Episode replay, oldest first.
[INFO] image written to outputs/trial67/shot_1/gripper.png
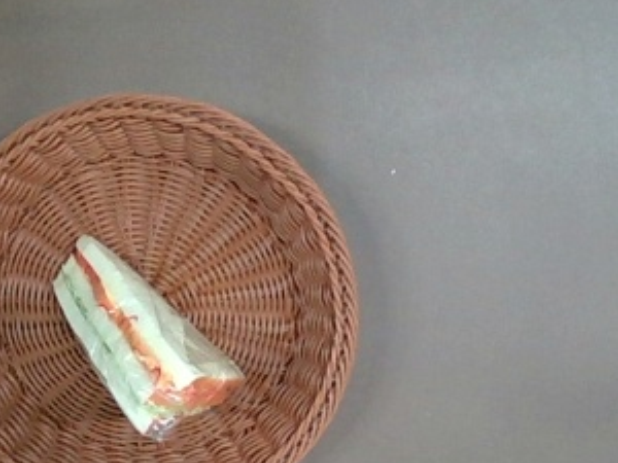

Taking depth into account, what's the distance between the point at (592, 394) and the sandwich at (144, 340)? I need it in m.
0.340 m
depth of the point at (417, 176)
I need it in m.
0.586 m
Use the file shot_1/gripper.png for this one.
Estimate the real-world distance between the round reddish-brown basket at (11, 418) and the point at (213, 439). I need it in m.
0.146 m
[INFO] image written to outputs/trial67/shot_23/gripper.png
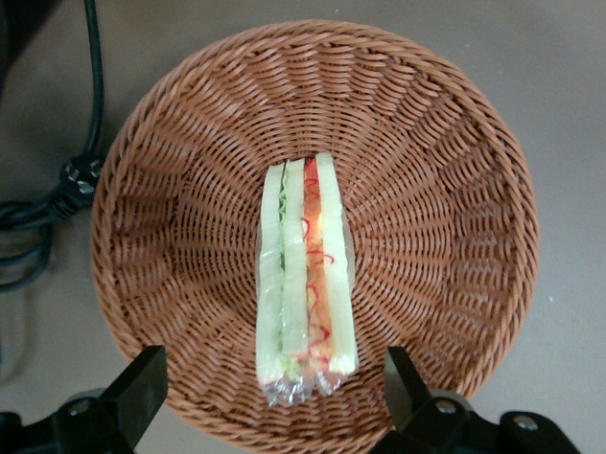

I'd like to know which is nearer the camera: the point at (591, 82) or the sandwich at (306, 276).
the sandwich at (306, 276)
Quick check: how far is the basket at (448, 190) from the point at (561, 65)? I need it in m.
0.132 m
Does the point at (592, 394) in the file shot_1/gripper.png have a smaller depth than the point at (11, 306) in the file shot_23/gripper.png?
no
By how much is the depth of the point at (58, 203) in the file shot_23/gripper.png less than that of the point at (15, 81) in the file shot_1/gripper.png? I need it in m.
0.284 m
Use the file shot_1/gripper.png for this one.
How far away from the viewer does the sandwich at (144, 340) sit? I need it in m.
0.475 m
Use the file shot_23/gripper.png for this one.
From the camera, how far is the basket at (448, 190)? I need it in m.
0.279 m
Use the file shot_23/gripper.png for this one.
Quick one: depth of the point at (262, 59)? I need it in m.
0.241 m
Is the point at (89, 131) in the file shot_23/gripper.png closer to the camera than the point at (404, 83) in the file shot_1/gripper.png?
yes
